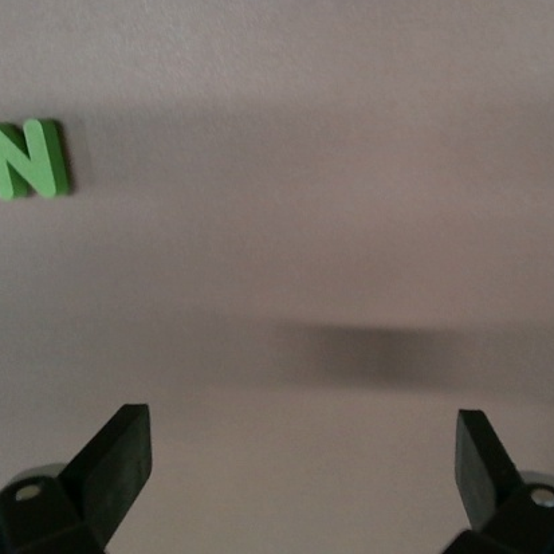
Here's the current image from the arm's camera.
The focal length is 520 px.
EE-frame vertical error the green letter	Up by 0.089 m.
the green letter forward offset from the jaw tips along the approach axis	0.054 m.
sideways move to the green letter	Left by 0.119 m.
